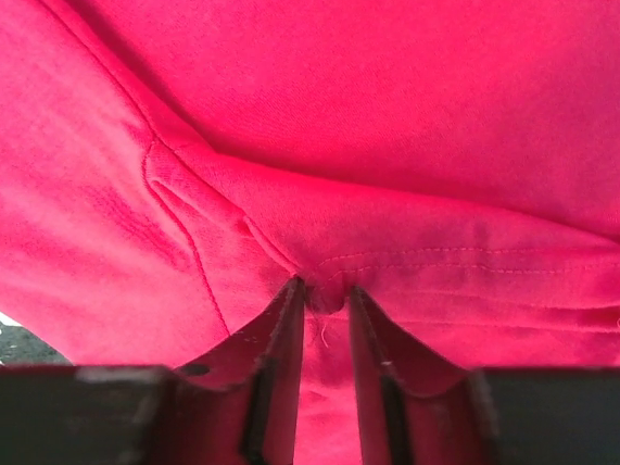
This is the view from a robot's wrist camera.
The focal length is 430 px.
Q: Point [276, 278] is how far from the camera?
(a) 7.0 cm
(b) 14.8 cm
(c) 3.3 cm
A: b
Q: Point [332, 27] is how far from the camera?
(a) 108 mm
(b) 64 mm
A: a
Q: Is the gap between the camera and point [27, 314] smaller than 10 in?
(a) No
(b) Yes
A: b
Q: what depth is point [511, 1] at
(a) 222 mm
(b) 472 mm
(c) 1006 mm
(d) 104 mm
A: d
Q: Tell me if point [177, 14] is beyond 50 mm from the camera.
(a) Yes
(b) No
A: a
